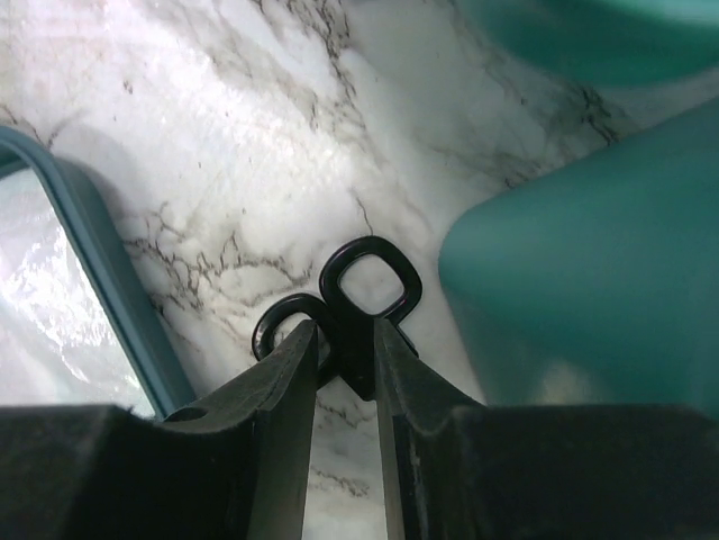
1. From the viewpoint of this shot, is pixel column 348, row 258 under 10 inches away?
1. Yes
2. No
1
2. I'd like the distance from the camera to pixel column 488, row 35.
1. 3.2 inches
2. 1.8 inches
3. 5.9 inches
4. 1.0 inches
3
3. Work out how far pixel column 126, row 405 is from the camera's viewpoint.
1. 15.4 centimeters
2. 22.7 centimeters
1
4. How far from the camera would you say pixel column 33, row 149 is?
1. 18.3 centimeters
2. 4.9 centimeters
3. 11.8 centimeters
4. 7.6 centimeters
3
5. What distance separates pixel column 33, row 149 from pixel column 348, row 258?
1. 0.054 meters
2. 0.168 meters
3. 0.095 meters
3
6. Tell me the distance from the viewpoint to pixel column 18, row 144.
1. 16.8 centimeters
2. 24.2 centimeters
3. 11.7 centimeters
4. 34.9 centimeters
3
